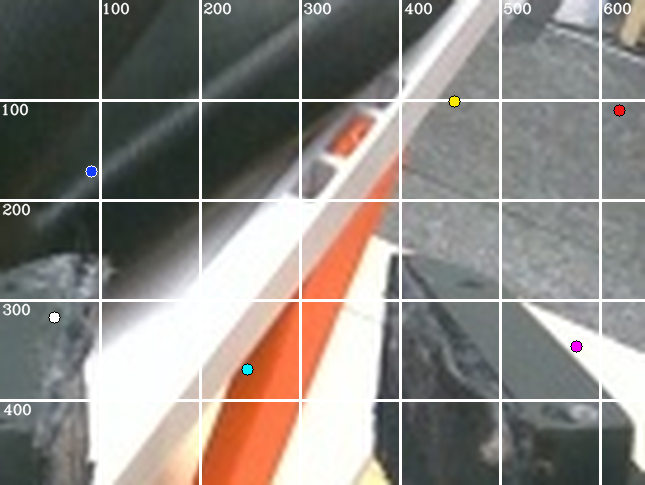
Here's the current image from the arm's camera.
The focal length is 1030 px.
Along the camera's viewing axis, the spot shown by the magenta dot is 37.4 centimetres out.
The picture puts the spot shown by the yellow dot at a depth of 148.6 centimetres.
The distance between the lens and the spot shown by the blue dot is 14.0 centimetres.
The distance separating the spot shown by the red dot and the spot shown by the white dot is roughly 148.0 centimetres.
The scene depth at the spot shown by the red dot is 149.1 centimetres.
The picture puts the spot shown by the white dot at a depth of 8.3 centimetres.
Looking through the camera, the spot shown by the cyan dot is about 17.8 centimetres away.
